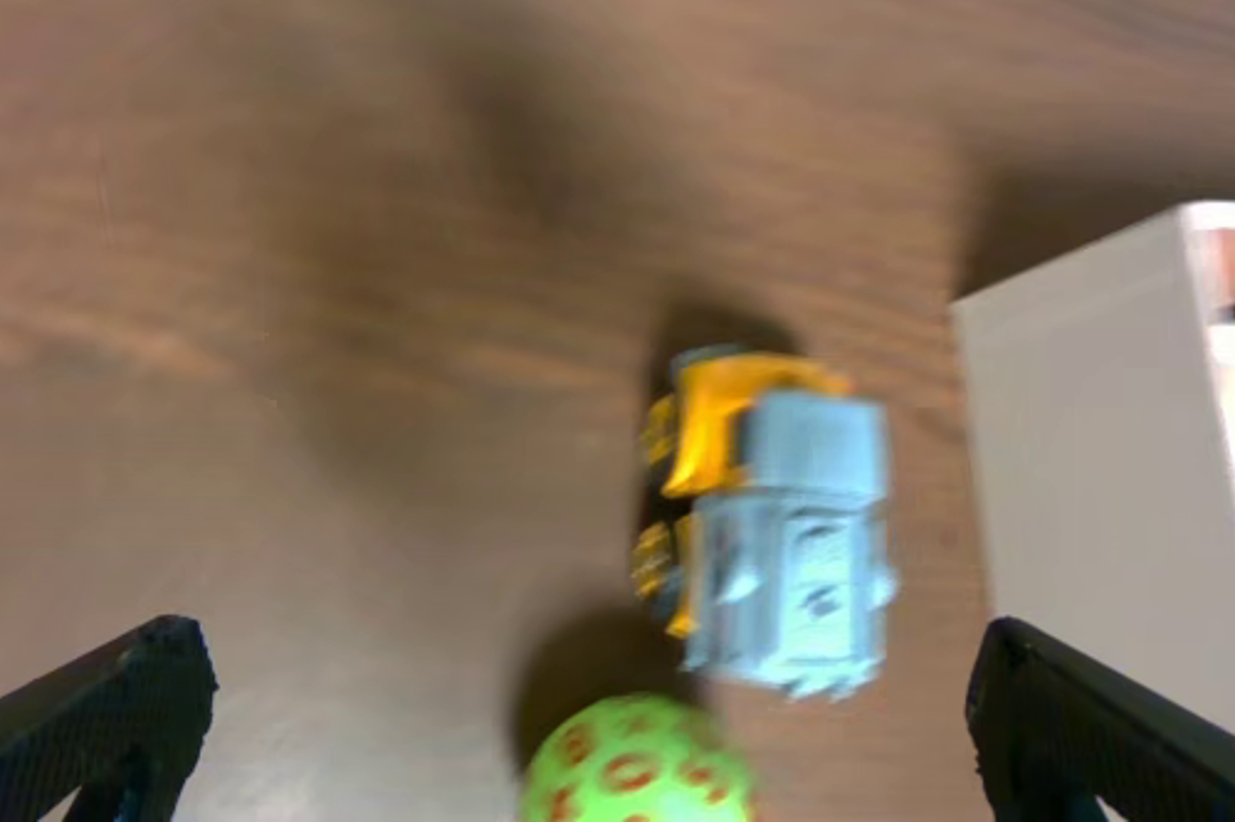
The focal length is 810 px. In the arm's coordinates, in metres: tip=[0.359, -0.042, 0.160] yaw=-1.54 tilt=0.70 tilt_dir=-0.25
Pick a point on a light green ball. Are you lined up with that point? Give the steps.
Light green ball: at (633, 763)
Where the gripper would land if lowered vertically: (452, 590)
Gap right in the image ≈ 0.043 m
Gap up in the image ≈ -0.040 m
Image right, in the arm's axes = (cos(yaw), sin(yaw)) = (cos(-1.54), sin(-1.54)) = (0.031, -1.000)
Image up, in the arm's axes = (-sin(yaw), cos(yaw)) = (1.000, 0.031)
Move = gap right * image right + gap up * image up = 0.043 * (0.031, -1.000) + (-0.040) * (1.000, 0.031) = (-0.039, -0.044) m
New position = tip + move = (0.359, -0.042) + (-0.039, -0.044) = (0.320, -0.086) m
Length of the move = sqrt((-0.039)^2 + (-0.044)^2) = 0.059 m
Lined up (within 0.02 m)? 0.059 >= 0.02, so no
